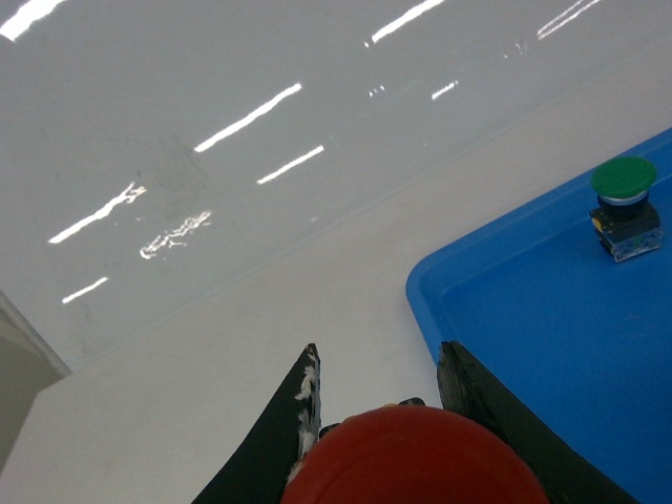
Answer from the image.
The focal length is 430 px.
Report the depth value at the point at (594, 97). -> about 47.3 cm
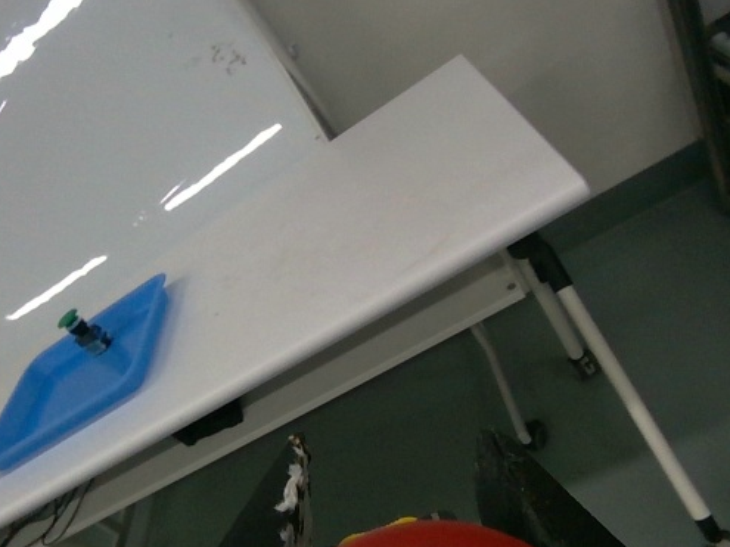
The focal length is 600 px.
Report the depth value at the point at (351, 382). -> about 80.1 cm
